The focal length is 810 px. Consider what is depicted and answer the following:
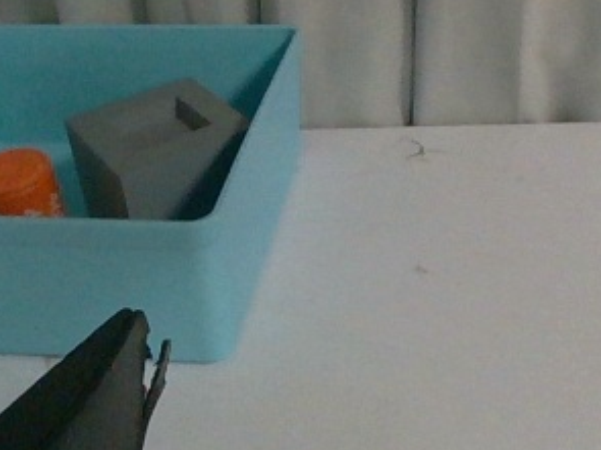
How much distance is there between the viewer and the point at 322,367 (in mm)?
457

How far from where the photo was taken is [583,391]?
426 mm

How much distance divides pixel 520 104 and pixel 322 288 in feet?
0.79

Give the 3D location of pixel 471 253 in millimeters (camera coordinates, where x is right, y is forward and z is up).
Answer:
(111, 522, -18)

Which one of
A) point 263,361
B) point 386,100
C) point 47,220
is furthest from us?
point 386,100

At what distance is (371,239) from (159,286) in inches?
6.60

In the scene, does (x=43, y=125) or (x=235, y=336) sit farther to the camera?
(x=43, y=125)

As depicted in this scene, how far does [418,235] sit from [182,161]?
0.536ft

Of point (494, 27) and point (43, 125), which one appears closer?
point (494, 27)

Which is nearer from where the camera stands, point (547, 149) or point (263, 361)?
point (263, 361)

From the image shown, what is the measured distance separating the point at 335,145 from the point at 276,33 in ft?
0.36

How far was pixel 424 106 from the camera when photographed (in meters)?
0.63

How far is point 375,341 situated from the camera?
0.47 meters

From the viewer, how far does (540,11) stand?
574 millimetres

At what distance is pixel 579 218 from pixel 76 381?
49.9cm

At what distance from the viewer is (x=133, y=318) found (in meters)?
0.10

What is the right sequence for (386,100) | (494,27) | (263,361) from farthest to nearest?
(386,100) → (494,27) → (263,361)

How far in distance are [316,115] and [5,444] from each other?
574mm

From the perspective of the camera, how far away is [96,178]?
1.668ft

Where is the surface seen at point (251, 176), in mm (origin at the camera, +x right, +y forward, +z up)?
(-27, 459, 28)

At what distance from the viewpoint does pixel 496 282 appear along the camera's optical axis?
0.50 m

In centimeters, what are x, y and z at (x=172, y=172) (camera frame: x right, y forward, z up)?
(-7.5, 48.9, 3.2)

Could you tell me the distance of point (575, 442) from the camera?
403 millimetres
